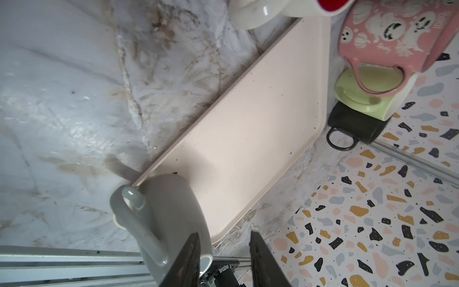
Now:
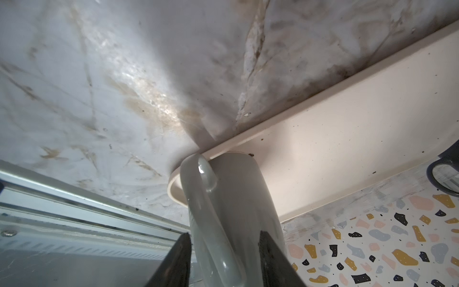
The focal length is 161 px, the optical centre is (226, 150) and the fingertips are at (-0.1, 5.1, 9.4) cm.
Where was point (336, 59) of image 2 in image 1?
[196, 100]
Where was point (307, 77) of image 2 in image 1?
[183, 114]
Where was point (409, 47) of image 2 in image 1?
[235, 82]
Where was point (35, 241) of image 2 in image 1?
out of view
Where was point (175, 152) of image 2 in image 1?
[111, 190]
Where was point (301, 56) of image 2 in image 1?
[170, 106]
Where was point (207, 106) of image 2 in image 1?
[121, 152]
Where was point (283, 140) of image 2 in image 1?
[194, 155]
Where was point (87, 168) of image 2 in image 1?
[39, 226]
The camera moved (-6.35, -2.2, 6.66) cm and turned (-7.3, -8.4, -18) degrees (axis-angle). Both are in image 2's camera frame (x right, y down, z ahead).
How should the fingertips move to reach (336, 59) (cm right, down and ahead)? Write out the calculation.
Same point in image 1: (196, 100)
Lens distortion: small
Without the rotation = (196, 100) rotated by (7.3, 8.4, 18) degrees = (239, 74)
Shift in x = 239 - 336 = -97 px
Pixels from centre = 239 - 226 = 13 px
Depth = (focal length · move right - pixels from centre · move ahead) / shift = (161 · (-6.35) - 13 · 6.66) / (-97) = (-1022.35 - 86.58) / (-97) = -1108.93 / (-97) = 11.4 cm
Right of the camera ≈ 7.8 cm
Down from the camera ≈ -6.0 cm
From the fingertips = (right, down, depth) - fingertips = (7.8, -6.0, 11.4) - (-0.1, 5.1, 9.4) = (7.9, -11.1, 2.0) cm
Between the fingers? no
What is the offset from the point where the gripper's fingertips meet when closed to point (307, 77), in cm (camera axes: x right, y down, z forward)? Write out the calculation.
Same point in image 1: (183, 114)
Lens distortion: small
Without the rotation = (183, 114) rotated by (7.3, 8.4, 18) degrees = (222, 85)
Shift in x = 222 - 307 = -85 px
Pixels from centre = 222 - 226 = -4 px
Depth = (focal length · move right - pixels from centre · move ahead) / shift = (161 · (-6.35) - (-4) · 6.66) / (-85) = (-1022.35 - (-26.64)) / (-85) = -995.71 / (-85) = 11.7 cm
Right of the camera ≈ 5.9 cm
Down from the camera ≈ -5.0 cm
From the fingertips = (right, down, depth) - fingertips = (5.9, -5.0, 11.7) - (-0.1, 5.1, 9.4) = (6.0, -10.1, 2.3) cm
Between the fingers? no
